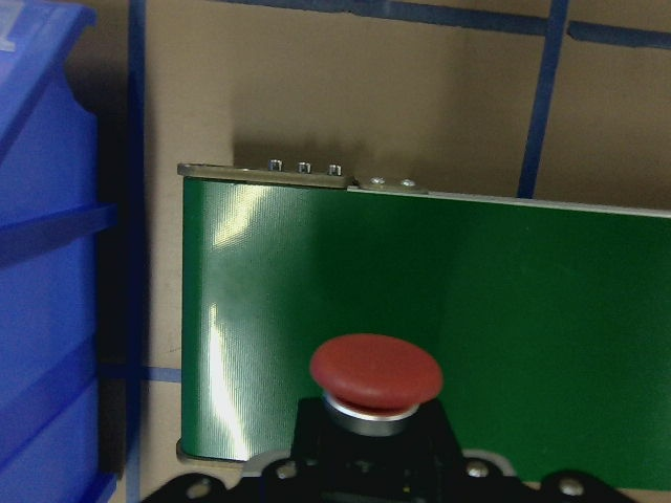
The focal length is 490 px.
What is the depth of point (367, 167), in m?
0.306
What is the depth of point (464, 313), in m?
0.246
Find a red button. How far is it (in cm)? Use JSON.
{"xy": [373, 372], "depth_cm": 14.5}
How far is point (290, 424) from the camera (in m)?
0.267
